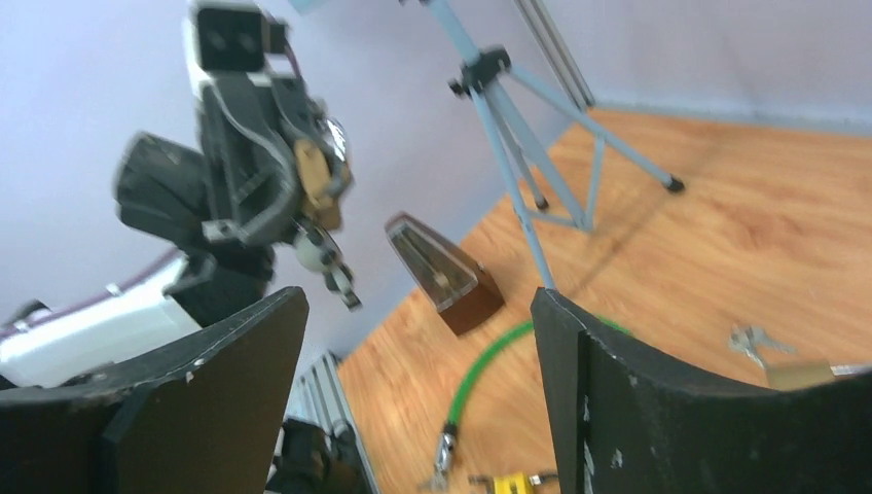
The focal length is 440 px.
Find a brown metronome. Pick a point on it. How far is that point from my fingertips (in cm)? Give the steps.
Where the fingertips would meet: at (413, 298), depth ≈ 14.9 cm
Brown metronome: at (456, 282), depth ≈ 64.2 cm
Ahead = object depth - fingertip depth = 64.2 - 14.9 = 49.3 cm
Right of the fingertips ≈ 4.1 cm
Down from the fingertips ≈ 3.7 cm
Distance = √(ahead² + right² + down²) = √(49.3² + 4.1² + 3.7²) = 49.6 cm
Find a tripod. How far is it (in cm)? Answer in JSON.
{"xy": [485, 62], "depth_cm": 47.6}
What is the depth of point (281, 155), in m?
0.204
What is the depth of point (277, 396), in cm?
12.2
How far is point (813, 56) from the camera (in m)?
0.497
